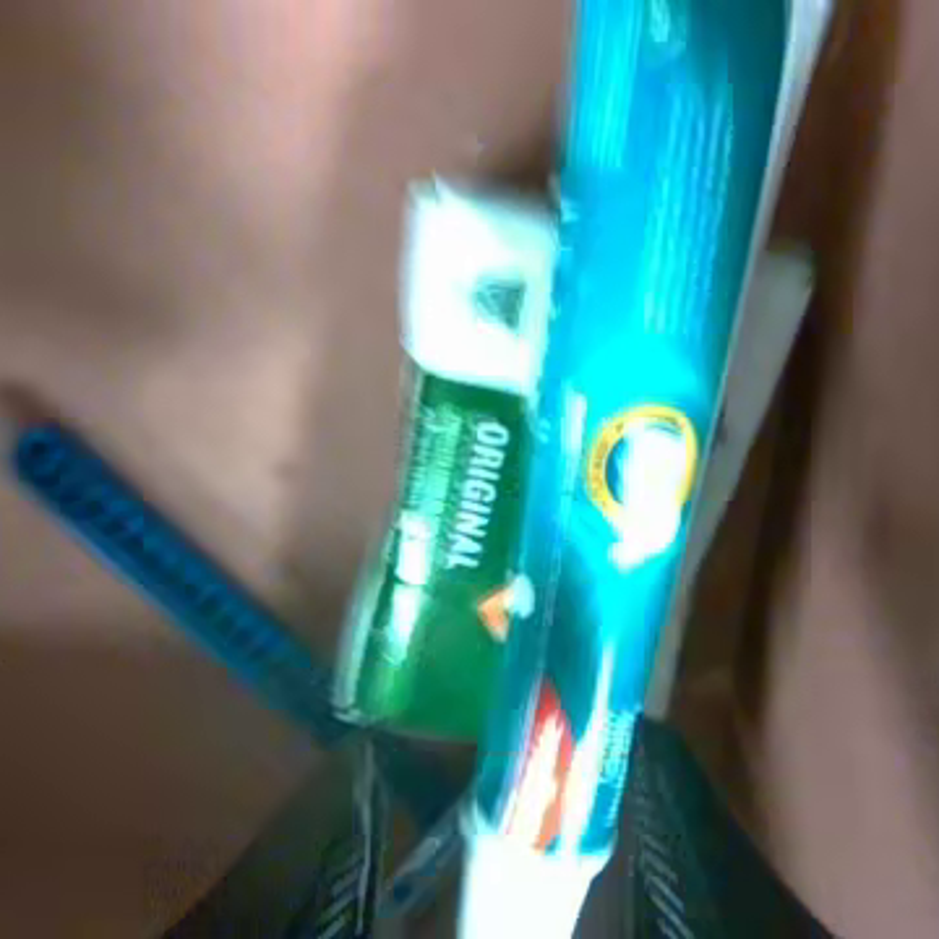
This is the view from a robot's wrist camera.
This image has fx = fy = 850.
### How big is the sideways gap from the hand to the blue toothbrush located at x=165, y=564, and which way? Write numbers in words.
Left by six centimetres.

### Lining up with the teal toothpaste tube located at x=622, y=389 — what's the left/right and up/down move for the gripper? Write numbers in words.
Right by two centimetres / up by four centimetres.

### What do the fingertips have to move, sideways, up/down and forward/back, to reach the green tube located at x=452, y=549? Write numbers in words.
Left by zero centimetres / up by one centimetre / forward by four centimetres.

